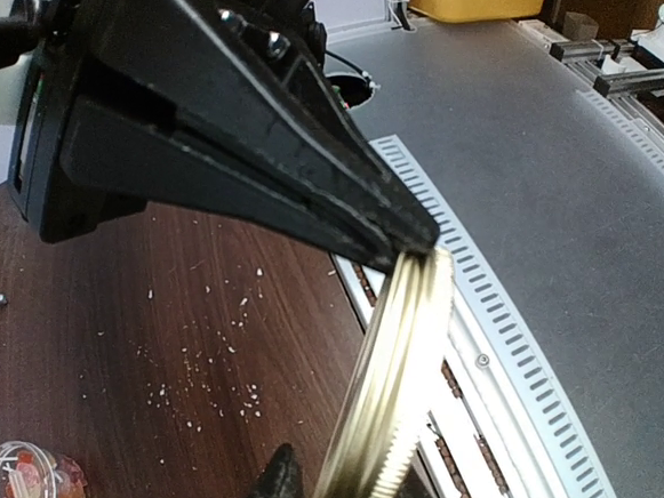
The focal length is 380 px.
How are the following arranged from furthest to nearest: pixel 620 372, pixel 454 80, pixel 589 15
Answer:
pixel 589 15, pixel 454 80, pixel 620 372

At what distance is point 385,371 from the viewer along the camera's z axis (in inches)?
2.42

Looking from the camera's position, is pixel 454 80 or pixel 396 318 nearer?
pixel 396 318

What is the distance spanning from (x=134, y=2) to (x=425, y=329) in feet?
0.255

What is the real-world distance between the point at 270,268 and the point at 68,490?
0.279 m

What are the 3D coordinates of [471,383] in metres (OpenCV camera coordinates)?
(0.112, 0.107, 0.282)

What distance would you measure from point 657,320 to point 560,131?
27.4 centimetres

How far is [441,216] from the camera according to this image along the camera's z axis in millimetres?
375

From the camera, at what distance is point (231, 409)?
29.0 centimetres

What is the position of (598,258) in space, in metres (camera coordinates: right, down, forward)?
(0.271, 0.008, 0.329)

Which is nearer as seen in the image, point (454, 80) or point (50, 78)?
point (50, 78)

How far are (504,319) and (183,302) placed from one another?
296 millimetres

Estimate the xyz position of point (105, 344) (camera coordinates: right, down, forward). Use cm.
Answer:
(-22.6, 9.3, 33.1)

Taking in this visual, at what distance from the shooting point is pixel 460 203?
1.252ft

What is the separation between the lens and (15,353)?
331mm

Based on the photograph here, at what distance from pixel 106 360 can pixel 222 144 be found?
0.347 meters

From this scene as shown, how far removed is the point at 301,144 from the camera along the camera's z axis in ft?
0.208

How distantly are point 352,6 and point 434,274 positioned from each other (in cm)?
70.5

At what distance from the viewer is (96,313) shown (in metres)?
0.352

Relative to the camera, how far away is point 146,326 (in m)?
0.339

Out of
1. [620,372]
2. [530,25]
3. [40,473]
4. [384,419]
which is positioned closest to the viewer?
[384,419]

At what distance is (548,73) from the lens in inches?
20.40

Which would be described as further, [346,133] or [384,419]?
[346,133]
